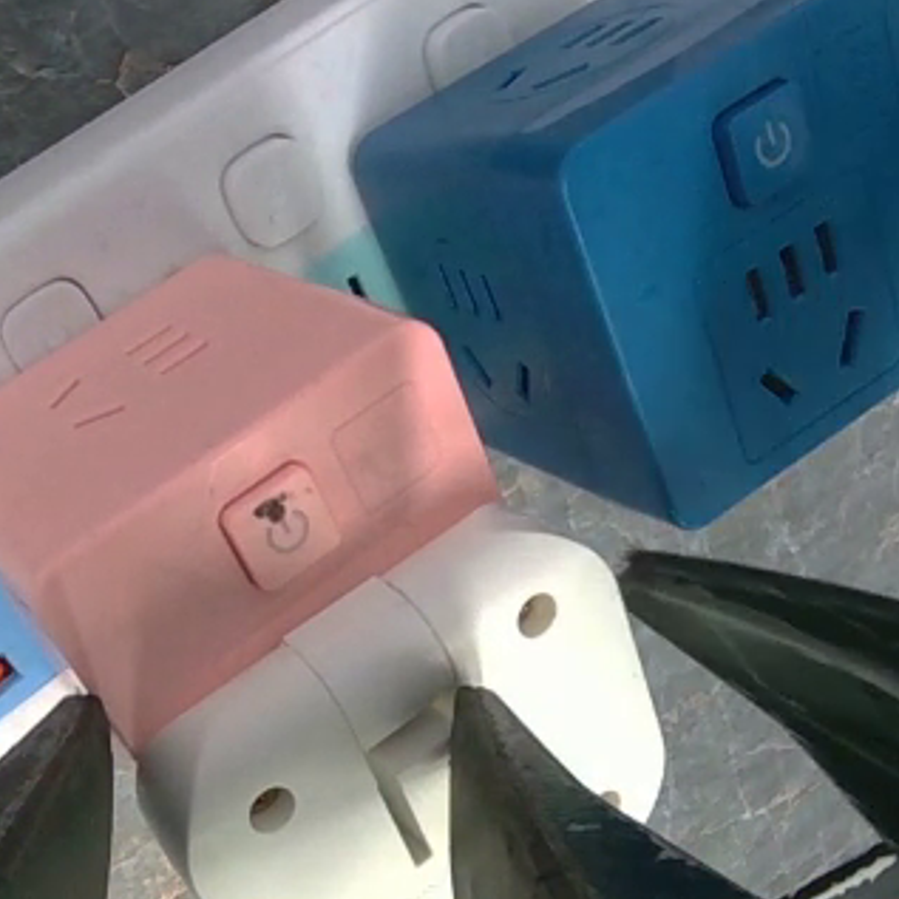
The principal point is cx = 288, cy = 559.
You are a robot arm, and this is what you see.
> pos of the white adapter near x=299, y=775 relative to cam, x forward, y left, z up, in centimeters
(14.0, -0.1, -2.5)
> pos of the pink plug relative to cam, x forward, y left, z up, in centimeters
(14.0, 0.8, 1.2)
